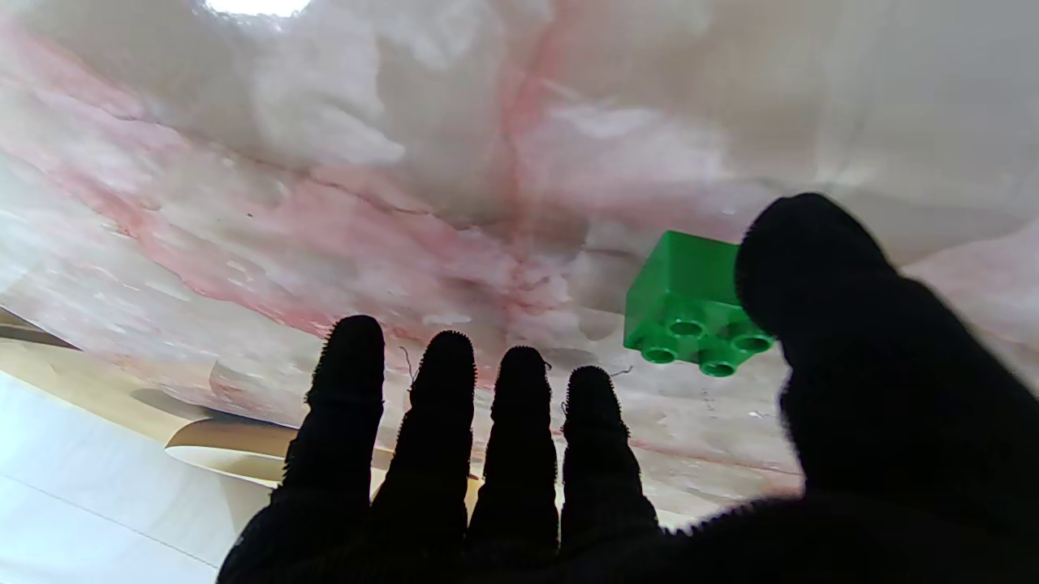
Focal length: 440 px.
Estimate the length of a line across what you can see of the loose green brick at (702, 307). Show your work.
Physical size ≈ 3.3 cm
Opposite edges: (691, 362), (717, 240)
Apparent size = sqrt((717 - 691)^2 + (362 - 240)^2) = 125 px
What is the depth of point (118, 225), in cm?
18.1
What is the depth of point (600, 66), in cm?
8.4
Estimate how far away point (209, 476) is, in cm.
43.5
